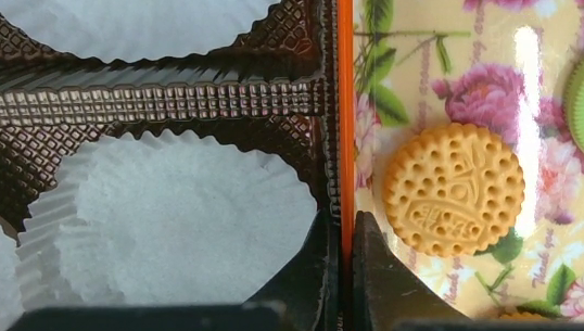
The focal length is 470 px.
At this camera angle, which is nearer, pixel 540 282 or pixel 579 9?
pixel 579 9

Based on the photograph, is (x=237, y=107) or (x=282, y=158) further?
(x=282, y=158)

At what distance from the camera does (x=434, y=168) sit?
0.494ft

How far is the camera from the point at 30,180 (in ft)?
0.505

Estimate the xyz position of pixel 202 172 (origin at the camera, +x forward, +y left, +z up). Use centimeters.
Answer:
(14.4, 2.6, -0.2)

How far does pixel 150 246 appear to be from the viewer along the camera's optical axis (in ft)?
0.513

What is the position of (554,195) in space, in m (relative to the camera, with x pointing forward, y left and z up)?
(0.165, -0.098, -0.011)

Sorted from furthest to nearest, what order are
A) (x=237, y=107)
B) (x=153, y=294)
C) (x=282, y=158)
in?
1. (x=153, y=294)
2. (x=282, y=158)
3. (x=237, y=107)

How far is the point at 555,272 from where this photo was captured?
17.5 centimetres

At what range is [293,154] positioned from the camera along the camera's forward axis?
140 millimetres

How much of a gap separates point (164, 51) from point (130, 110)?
21 millimetres

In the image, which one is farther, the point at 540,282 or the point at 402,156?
the point at 540,282

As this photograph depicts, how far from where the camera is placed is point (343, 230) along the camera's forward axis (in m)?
0.115

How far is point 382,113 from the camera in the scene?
15.3 centimetres

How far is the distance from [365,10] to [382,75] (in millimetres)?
21

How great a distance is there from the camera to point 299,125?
0.441ft

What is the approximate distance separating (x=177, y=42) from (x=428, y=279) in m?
0.120

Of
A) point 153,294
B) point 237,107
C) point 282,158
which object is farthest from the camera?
point 153,294

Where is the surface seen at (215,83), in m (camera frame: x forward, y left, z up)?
(0.116, 0.018, 0.020)

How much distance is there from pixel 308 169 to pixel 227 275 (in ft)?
0.149

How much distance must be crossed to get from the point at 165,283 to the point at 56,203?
0.136ft

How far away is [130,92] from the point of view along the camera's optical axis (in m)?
0.119

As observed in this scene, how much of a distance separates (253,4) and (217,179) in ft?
0.168
